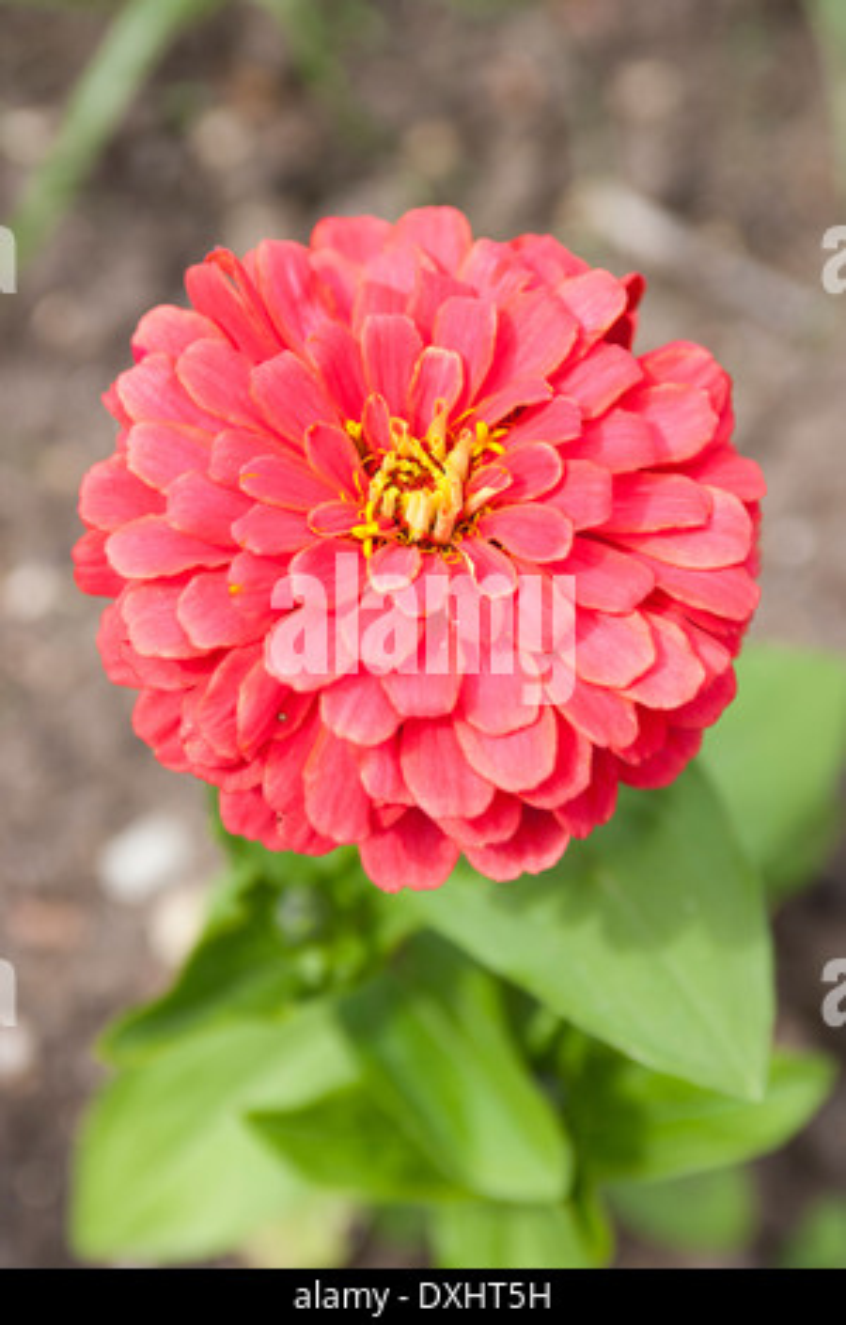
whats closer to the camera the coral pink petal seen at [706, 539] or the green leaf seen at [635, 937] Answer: the coral pink petal
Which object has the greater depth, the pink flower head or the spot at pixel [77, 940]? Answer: the spot at pixel [77, 940]
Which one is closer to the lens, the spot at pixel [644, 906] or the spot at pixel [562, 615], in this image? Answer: the spot at pixel [562, 615]
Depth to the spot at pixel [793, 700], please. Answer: ~37.8 cm
